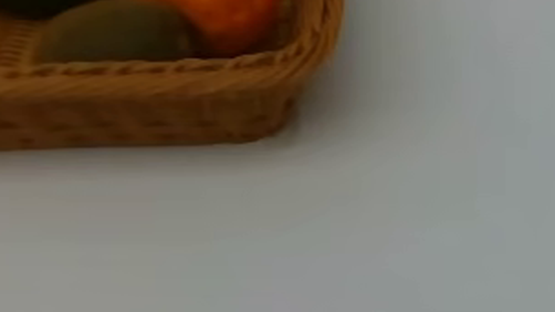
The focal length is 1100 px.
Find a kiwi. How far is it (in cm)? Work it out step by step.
Location: (119, 28)
Edge pixels: (42, 30), (189, 26)
Apparent span = sqrt((189 - 42)**2 + (30 - 26)**2) = 147 px
True span ~ 7.1 cm
Distance = focal length * true span / apparent span = 1100 * 7.1 / 147 = 53.1 cm
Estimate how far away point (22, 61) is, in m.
0.609
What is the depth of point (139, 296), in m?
0.499
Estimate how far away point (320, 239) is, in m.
0.517
